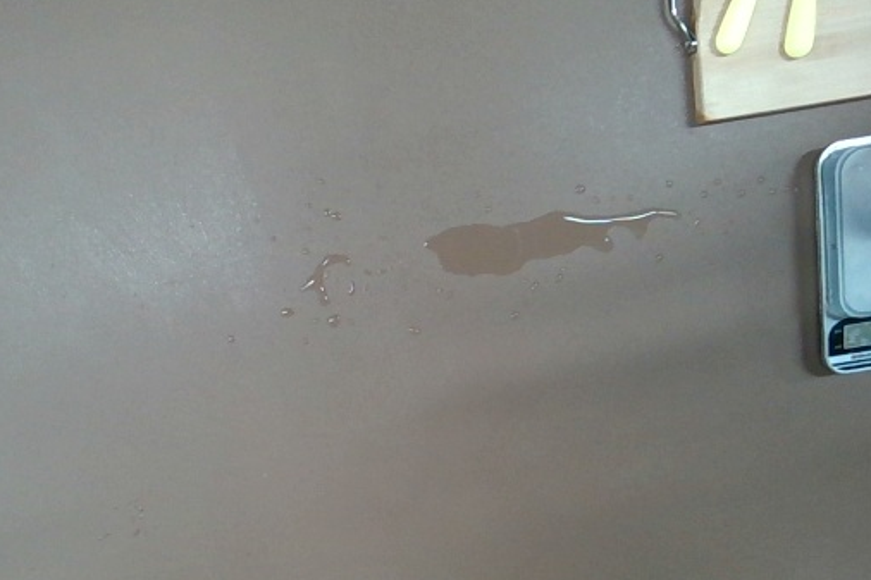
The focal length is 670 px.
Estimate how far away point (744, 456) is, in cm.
63.5
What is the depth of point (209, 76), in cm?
57.1
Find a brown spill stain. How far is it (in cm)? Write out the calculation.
Position in the image: (475, 248)
Opposite edges: (549, 214), (555, 257)
Size in pixels = √((555 − 549)² + (257 − 214)²) = 43 px
Physical size ≈ 3.8 cm
Distance from the camera = focal length × physical size ÷ size in pixels = 670 × 3.8 ÷ 43 = 59.2 cm
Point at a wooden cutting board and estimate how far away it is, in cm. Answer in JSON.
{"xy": [858, 59], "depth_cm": 55.4}
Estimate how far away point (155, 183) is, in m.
0.588
